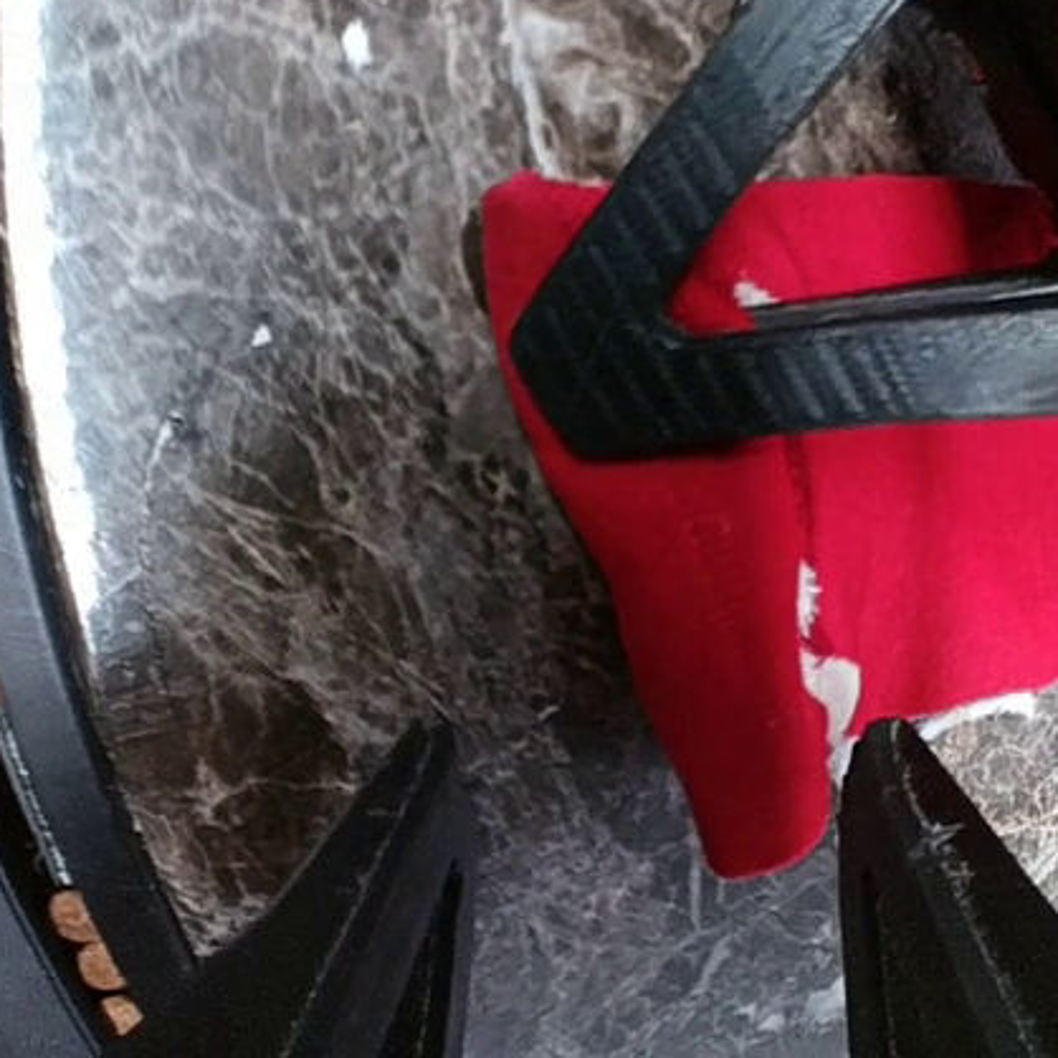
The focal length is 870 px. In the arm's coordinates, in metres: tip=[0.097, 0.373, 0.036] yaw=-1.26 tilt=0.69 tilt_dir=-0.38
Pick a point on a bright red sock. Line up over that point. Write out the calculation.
Bright red sock: pixel (765, 659)
Spot straight below the gripper: (563, 680)
Offset right in the picture ≈ 0.015 m
Offset up in the picture ≈ 0.007 m
Picture right, in the arm's axes = (cos(yaw), sin(yaw)) = (cos(-1.26), sin(-1.26)) = (0.306, -0.952)
Picture up, in the arm's axes = (-sin(yaw), cos(yaw)) = (0.952, 0.306)
Move = offset right · picture right + offset up · picture up = 0.015 · (0.306, -0.952) + 0.007 · (0.952, 0.306) = (0.011, -0.012) m
Target = tip + move = (0.097, 0.373) + (0.011, -0.012) = (0.108, 0.361) m
Length of the move = √(0.011² + (-0.012)²) = 0.016 m
Lined up to begin with (within 0.02 m)? 0.016 < 0.02, so yes
